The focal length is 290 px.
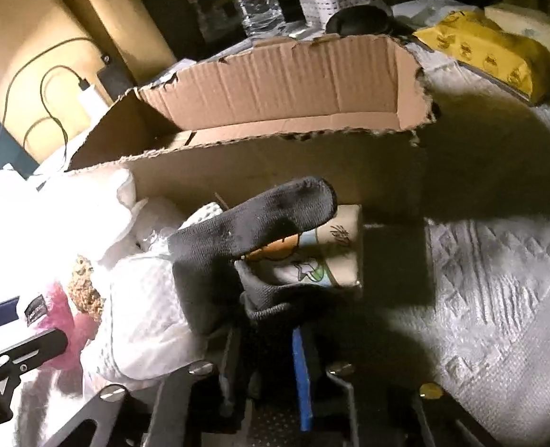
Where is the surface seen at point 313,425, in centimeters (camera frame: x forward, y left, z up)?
(6.3, -1.0, -5.3)

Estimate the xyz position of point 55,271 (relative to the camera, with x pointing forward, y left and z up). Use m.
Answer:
(0.224, 0.214, -0.045)

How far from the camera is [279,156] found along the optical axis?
0.13m

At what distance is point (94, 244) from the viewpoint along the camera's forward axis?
146 millimetres

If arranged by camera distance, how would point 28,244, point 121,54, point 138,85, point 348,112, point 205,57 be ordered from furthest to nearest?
1. point 205,57
2. point 138,85
3. point 121,54
4. point 28,244
5. point 348,112

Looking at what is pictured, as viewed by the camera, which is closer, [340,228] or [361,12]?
[340,228]

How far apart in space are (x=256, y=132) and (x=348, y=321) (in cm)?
17.8

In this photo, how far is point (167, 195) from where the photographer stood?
0.17 metres

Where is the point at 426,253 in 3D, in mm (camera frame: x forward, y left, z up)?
(141, -81, -15)

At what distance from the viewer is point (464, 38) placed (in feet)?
0.65

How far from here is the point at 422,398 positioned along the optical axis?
6.2cm

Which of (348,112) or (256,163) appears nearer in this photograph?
(256,163)

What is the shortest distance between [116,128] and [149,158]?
15.2 centimetres

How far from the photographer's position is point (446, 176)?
0.17 metres

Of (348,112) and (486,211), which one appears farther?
(348,112)

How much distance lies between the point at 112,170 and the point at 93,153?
9.7 cm

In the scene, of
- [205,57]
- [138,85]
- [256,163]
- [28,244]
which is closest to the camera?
[256,163]

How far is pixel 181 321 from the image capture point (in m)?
0.12

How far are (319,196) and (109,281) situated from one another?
0.12m

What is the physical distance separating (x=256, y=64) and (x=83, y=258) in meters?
0.20

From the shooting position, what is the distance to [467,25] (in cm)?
19.4

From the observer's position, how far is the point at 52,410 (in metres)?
0.13

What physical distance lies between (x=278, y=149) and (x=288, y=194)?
0.02m
